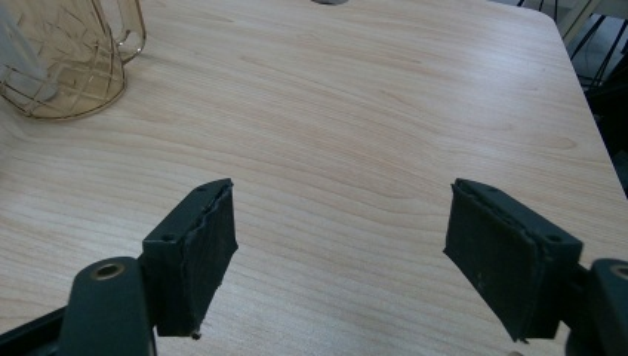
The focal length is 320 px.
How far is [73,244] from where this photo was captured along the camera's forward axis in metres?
0.149

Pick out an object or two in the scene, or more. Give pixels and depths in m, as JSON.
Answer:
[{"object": "cup", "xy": [70, 60], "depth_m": 0.186}]

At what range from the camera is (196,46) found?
266 mm

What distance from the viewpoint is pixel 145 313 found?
53 mm

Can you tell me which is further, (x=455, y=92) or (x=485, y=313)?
(x=455, y=92)

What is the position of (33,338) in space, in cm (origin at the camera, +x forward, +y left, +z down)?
(5.8, 5.1, 2.9)

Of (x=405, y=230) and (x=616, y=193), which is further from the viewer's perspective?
(x=616, y=193)

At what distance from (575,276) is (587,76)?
1539 mm

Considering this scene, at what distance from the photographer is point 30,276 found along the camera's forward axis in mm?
138

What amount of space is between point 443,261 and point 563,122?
0.551ft

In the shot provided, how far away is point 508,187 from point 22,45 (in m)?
0.285

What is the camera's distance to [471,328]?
0.138 m

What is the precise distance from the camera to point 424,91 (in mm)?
249

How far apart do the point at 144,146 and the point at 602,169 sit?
0.953 ft

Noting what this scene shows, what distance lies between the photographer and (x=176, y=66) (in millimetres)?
247

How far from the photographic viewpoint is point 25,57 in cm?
17.5

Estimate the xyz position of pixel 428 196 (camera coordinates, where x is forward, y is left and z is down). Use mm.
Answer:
(183, -66, 11)

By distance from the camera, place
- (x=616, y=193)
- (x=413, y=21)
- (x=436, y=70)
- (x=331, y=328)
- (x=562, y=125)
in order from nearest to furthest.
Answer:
1. (x=331, y=328)
2. (x=616, y=193)
3. (x=562, y=125)
4. (x=436, y=70)
5. (x=413, y=21)
